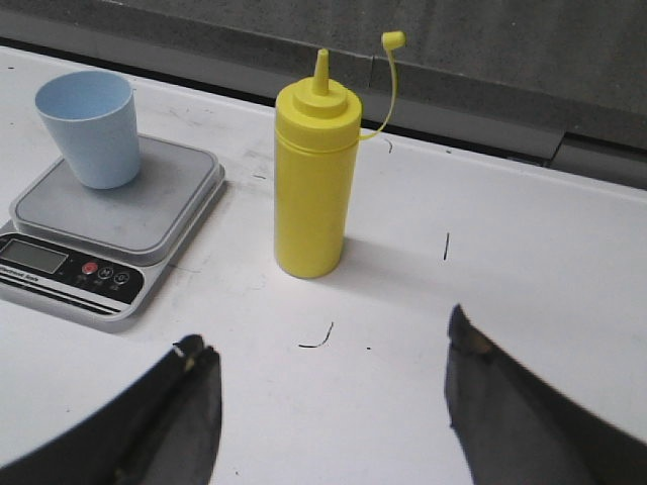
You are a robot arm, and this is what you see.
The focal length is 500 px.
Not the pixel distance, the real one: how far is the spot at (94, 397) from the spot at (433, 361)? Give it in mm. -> About 260 mm
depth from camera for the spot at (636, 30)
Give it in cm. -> About 64.5 cm
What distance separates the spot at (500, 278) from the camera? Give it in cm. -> About 47.1 cm
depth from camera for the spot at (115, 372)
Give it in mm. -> About 379 mm
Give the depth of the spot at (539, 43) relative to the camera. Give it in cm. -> About 59.6 cm
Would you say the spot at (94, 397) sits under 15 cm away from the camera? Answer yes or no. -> No
